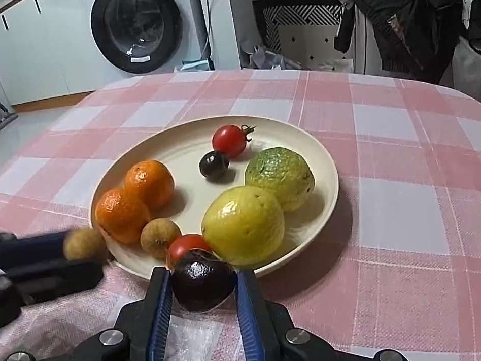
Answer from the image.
To move the view from the yellow-green fruit located at (242, 224) over to the small brown fruit located at (161, 233), should the frame pan left or right?
left

Does `assert z(the yellow-green fruit located at (242, 224)) >= z(the dark purple fruit located at (203, 281))` pass, with z the distance along the camera's optical axis?
yes

In a horizontally flipped copy of this photo, which side would the small brown fruit located at (161, 233) be on compared with the yellow-green fruit located at (242, 224), right or left?
right

